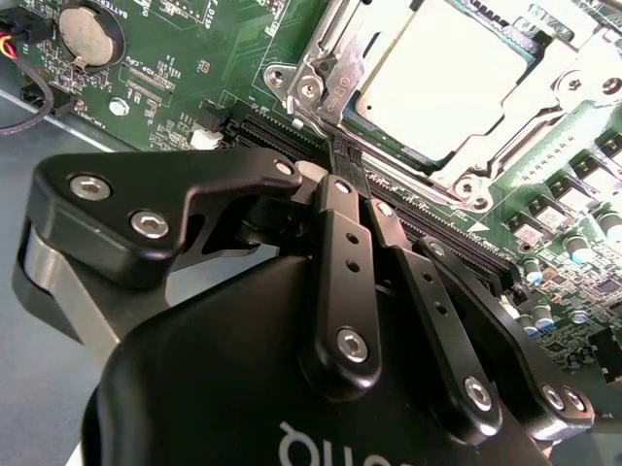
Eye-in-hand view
<question>I'd like to know which is nearer the camera: the socket at (322, 83) or point (158, 122).</question>
<answer>Pretty sure it's the socket at (322, 83).</answer>
<question>Is point (478, 89) less than 23 centimetres from the camera? (Y/N)</question>
<answer>Y</answer>
<question>How distant is the cpu at (441, 83) from the socket at (322, 83)?</question>
<answer>Roughly 4.0 centimetres in a straight line.</answer>
<question>Depth to the round coin battery at (89, 34), please.</question>
<answer>13.8 centimetres from the camera.</answer>
<question>how far away is the cpu at (441, 83) from the camera in this shot</question>
<answer>Looks like 12.5 centimetres.</answer>
<question>Am I right that point (287, 241) is closer to the camera than point (155, 307), or not? (Y/N)</question>
<answer>N</answer>
